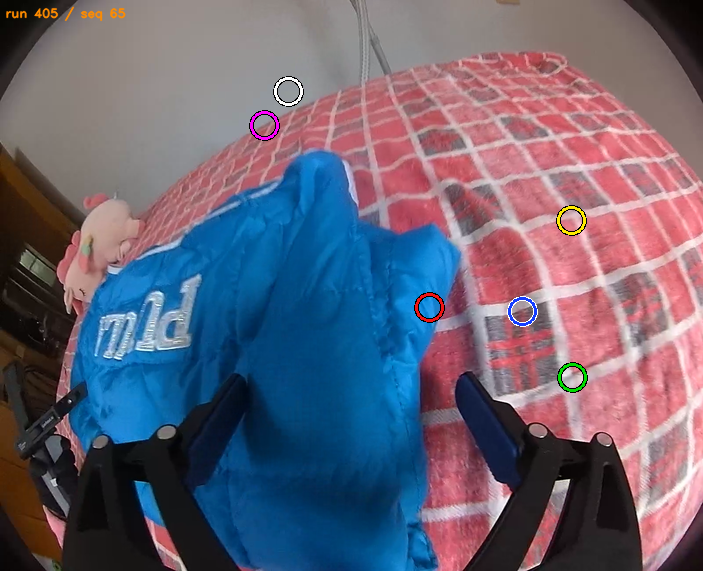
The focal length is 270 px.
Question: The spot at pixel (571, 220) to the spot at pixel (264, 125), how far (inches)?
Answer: 21.9 inches

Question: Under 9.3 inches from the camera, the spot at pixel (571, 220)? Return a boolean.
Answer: True

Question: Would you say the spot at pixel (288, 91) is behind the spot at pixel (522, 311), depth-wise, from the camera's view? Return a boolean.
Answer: True

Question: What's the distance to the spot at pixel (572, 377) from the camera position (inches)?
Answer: 3.9 inches

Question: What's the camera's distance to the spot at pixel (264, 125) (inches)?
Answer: 17.9 inches

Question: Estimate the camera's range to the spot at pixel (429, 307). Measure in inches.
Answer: 4.4 inches

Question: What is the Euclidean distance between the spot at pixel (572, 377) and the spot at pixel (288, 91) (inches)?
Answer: 39.7 inches

